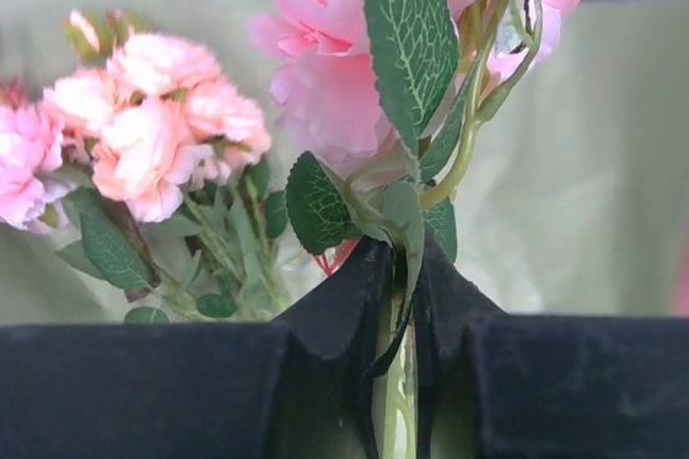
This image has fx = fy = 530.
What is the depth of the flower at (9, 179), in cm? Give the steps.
Real size ≈ 6.4 cm
Endpoints: (0, 220), (26, 105)
Size in the image = √((26 − 0)² + (220 − 105)²) = 118 px
Distance = focal length × real size ÷ size in the image = 530 × 6.4 ÷ 118 = 28.7 cm
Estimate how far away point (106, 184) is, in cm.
29.7
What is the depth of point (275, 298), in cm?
35.4
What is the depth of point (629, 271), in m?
0.363
